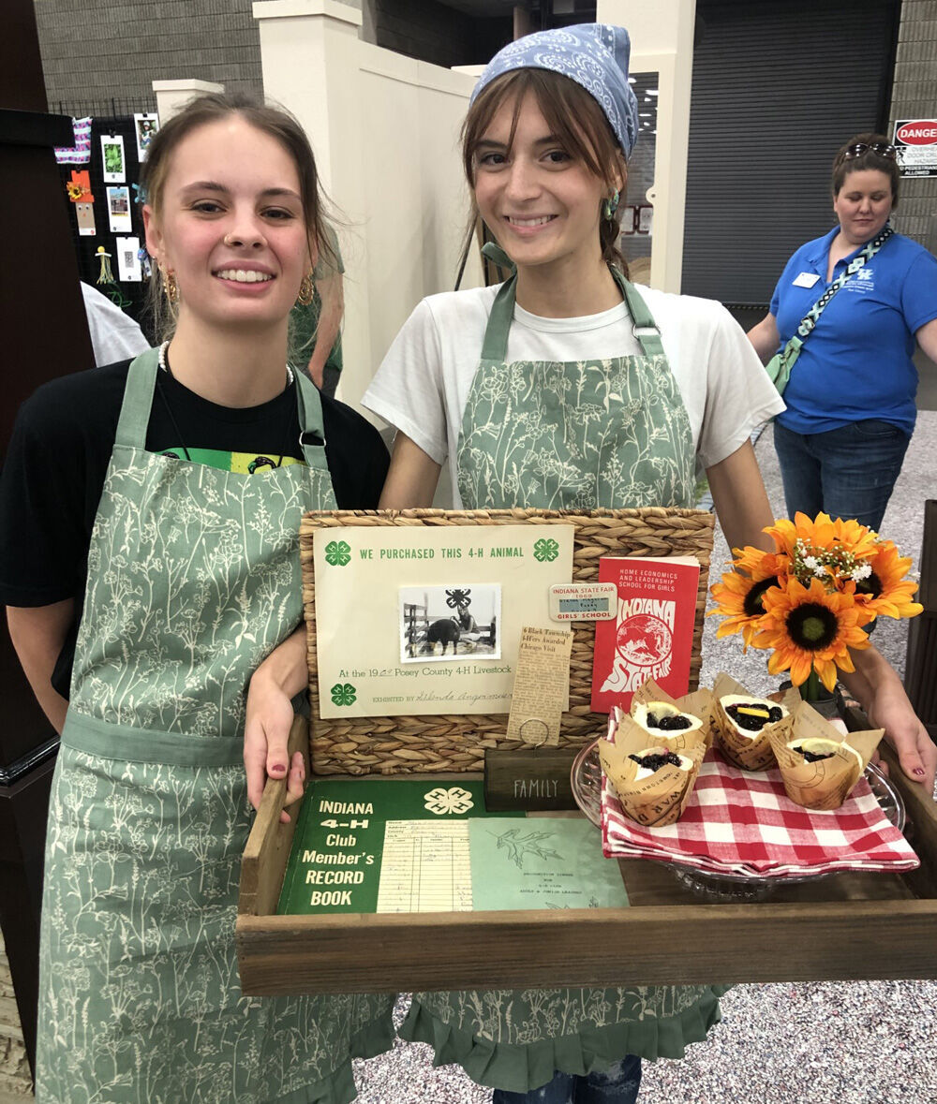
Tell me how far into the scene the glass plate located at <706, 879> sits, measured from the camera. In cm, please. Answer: I'd estimate 122.0 centimeters.
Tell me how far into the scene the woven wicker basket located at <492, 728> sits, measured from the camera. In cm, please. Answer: I'd estimate 139.9 centimeters.
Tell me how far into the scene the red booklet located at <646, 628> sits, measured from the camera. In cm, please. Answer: I'd estimate 136.1 centimeters.
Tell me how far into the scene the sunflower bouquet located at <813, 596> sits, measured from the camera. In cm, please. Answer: I'd estimate 126.2 centimeters.
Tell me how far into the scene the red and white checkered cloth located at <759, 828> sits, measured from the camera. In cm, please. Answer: I'd estimate 123.3 centimeters.
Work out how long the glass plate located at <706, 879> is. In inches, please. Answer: It comes to about 12.2 inches.
